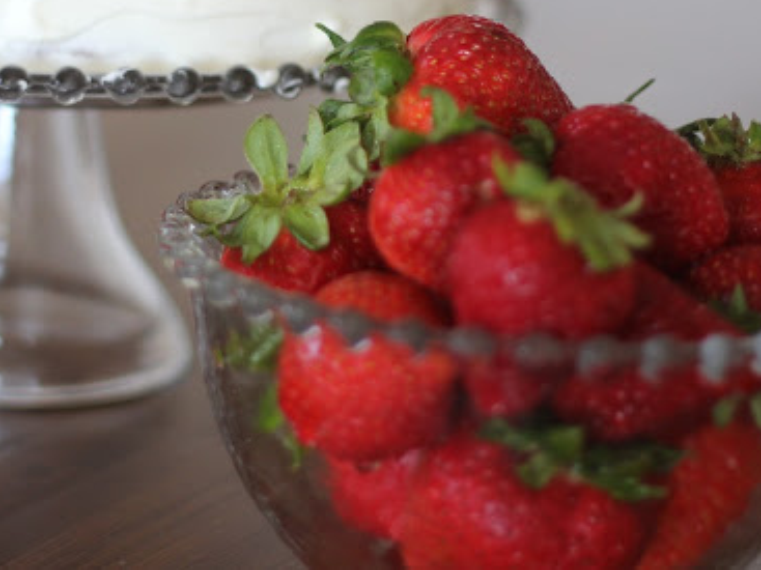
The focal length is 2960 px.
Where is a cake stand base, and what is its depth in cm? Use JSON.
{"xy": [9, 278], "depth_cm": 83.1}
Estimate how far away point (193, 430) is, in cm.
74.4
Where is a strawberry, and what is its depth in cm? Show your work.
Position in the image: (442, 67)
Edges: (330, 65), (554, 79)
Size in the image = sqrt((554 - 330)^2 + (79 - 65)^2) = 224 px
Real size: about 4.4 cm
Distance = focal length * real size / size in the image = 2960 * 4.4 / 224 = 58.1 cm
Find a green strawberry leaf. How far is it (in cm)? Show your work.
Position in the image: (583, 459)
Edges: (480, 436), (664, 473)
Size in the image = sqrt((664 - 480)^2 + (473 - 436)^2) = 188 px
Real size: about 3.3 cm
Distance = focal length * real size / size in the image = 2960 * 3.3 / 188 = 52.0 cm
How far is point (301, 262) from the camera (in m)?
0.577
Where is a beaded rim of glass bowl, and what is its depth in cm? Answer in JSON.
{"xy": [714, 353], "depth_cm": 52.4}
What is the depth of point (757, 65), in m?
1.118
